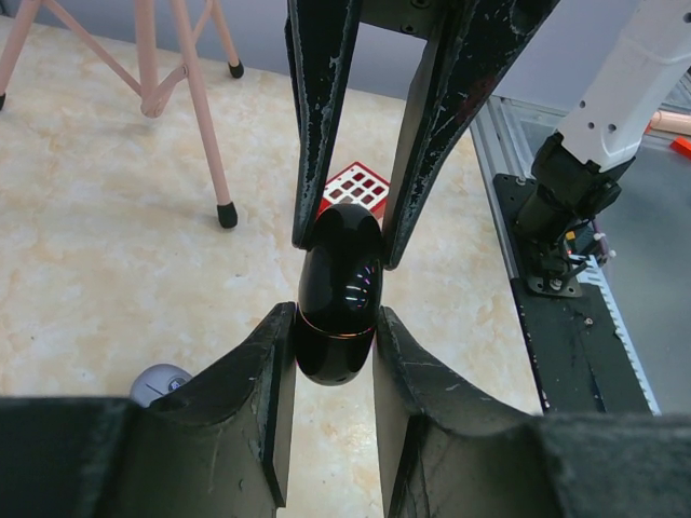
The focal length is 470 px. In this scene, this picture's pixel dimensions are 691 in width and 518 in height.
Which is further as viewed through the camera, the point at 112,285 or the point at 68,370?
the point at 112,285

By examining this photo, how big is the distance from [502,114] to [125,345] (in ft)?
2.16

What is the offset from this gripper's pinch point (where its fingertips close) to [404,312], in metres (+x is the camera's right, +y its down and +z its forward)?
(0.064, 0.035, 0.332)

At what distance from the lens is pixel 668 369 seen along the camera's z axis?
51.2 centimetres

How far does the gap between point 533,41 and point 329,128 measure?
74.6 cm

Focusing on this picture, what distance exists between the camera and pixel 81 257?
1.409 feet

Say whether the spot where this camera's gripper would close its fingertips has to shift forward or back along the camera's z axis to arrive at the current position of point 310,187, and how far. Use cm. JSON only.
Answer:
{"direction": "back", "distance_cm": 2.1}

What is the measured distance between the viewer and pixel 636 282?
590 millimetres

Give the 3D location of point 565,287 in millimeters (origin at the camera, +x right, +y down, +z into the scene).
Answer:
(254, 33, 545)

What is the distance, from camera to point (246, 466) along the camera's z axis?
0.07 metres

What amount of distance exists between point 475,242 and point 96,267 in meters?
0.42

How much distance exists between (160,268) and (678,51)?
47.4cm

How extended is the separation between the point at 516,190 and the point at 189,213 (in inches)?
16.74

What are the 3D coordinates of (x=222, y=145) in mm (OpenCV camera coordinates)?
(-151, -140, 569)

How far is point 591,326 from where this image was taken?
0.52 m

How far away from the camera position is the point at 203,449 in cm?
4.6

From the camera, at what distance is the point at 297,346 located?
129 millimetres

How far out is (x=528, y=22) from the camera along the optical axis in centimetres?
10.1

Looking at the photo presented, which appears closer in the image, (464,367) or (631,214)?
(464,367)

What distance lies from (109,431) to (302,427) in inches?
14.70

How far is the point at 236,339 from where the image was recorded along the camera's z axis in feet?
1.37

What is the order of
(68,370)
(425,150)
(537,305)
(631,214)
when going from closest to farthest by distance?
(425,150) < (68,370) < (537,305) < (631,214)

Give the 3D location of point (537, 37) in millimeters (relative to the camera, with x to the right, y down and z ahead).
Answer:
(296, -343, 724)

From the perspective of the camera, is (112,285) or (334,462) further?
(112,285)

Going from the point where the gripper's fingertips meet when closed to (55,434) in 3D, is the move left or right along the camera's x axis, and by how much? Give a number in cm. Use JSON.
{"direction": "left", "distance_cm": 1.6}

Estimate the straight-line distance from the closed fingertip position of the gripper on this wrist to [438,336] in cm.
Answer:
34.4

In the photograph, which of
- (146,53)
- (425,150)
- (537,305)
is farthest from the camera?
(537,305)
